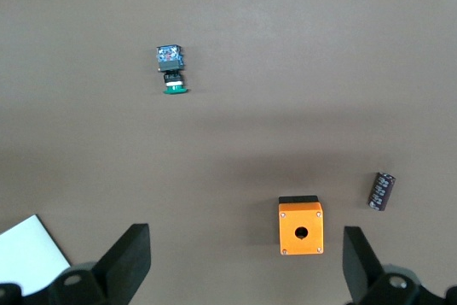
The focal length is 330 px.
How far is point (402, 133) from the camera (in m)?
0.585
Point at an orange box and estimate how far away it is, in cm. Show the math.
Pixel: (300, 211)
Edge pixels: (300, 195), (301, 254)
Size in the image = sqrt((301 - 300)^2 + (254 - 195)^2) = 59 px
True size ≈ 9.7 cm
Depth = focal length * true size / size in the image = 330 * 9.7 / 59 = 54.3 cm
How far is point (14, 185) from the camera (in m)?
0.602
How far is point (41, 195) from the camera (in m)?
0.604
